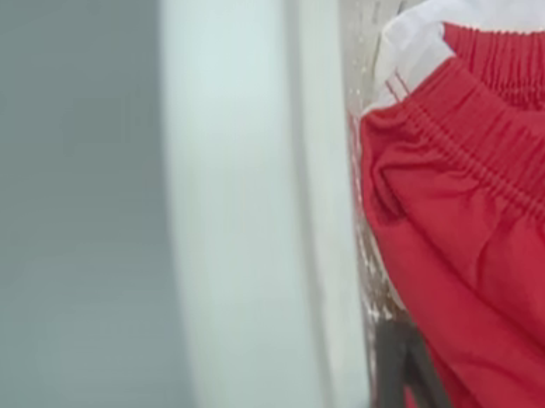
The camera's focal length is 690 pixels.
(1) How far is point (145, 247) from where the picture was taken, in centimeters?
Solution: 22.9 cm or so.
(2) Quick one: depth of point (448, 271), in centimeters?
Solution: 15.9 cm, roughly.
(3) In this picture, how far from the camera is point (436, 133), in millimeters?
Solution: The depth is 158 mm.
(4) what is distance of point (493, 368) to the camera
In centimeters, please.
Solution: The camera is 15.8 cm from point (493, 368).
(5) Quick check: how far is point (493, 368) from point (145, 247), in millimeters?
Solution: Somewhere around 121 mm.
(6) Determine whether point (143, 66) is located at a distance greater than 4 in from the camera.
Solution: Yes
